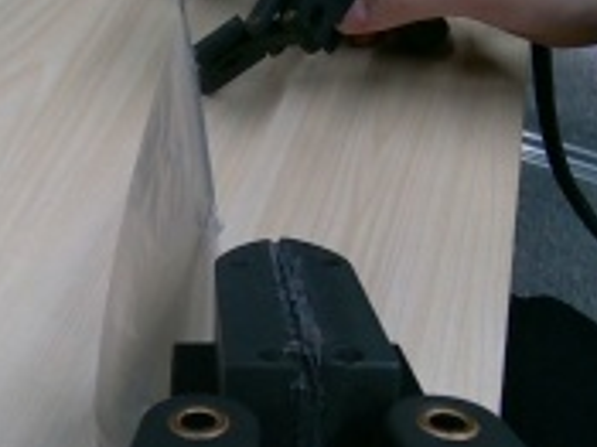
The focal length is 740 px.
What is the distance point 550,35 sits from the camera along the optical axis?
35.8cm

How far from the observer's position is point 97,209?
0.985 feet

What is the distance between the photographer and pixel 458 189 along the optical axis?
0.350 m

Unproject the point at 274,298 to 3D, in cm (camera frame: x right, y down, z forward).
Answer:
(-0.4, 1.0, 10.1)

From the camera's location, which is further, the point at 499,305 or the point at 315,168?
the point at 315,168

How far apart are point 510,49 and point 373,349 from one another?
387mm

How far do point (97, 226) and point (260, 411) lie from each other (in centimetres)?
22.7

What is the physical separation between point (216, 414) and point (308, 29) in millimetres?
265

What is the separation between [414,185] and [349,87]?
0.242ft

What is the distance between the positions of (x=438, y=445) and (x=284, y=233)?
9.50 inches

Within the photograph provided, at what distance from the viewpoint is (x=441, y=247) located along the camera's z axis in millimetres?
323

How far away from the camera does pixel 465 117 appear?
1.276 ft

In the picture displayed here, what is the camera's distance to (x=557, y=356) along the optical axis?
39.9cm

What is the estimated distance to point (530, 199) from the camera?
54.62 inches

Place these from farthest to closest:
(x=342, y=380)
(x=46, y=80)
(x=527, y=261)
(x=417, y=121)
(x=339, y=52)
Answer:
(x=527, y=261)
(x=339, y=52)
(x=417, y=121)
(x=46, y=80)
(x=342, y=380)

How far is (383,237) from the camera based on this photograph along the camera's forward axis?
0.321 m

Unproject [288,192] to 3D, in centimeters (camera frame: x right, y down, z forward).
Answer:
(-0.5, -1.3, 32.9)

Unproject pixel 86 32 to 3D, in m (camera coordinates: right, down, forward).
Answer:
(-0.112, -0.101, 0.385)

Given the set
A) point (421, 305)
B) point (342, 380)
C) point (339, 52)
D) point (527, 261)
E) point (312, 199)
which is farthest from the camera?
point (527, 261)

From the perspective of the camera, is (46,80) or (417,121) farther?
(417,121)

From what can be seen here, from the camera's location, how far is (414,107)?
0.388 meters

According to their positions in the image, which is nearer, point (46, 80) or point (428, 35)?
point (46, 80)

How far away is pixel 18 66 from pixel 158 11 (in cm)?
9.1
